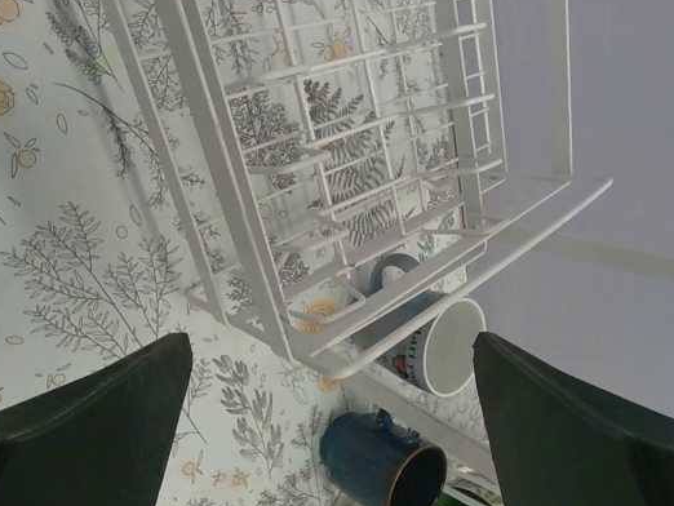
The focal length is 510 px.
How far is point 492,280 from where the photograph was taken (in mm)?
500

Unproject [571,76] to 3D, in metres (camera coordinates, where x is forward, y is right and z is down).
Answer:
(0.376, 0.171, -0.129)

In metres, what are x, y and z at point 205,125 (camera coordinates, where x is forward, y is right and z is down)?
(0.179, -0.046, -0.044)

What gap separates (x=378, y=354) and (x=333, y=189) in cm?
18.1

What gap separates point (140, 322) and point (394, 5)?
28.1cm

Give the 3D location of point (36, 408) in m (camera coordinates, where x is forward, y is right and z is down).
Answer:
(0.086, -0.052, 0.027)

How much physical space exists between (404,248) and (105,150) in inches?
9.57

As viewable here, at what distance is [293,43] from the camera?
1.058 ft

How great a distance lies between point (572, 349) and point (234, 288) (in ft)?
1.059

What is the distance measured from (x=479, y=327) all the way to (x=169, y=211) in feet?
0.723

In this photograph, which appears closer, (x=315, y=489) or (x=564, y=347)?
(x=315, y=489)

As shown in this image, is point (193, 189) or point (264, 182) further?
point (264, 182)

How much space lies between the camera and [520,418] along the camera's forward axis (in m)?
0.109

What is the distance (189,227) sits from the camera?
0.769 feet

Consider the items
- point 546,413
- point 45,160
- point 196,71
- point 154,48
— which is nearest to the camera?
point 546,413

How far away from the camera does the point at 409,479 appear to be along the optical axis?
375 mm

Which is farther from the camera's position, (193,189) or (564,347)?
(564,347)

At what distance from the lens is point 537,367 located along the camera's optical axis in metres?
0.110

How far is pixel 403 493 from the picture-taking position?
371 millimetres

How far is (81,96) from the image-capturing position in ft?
0.810

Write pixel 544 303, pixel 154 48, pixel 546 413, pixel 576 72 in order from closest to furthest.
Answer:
pixel 546 413, pixel 154 48, pixel 576 72, pixel 544 303

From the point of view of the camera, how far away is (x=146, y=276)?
28.0 centimetres

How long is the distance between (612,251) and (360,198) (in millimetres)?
208
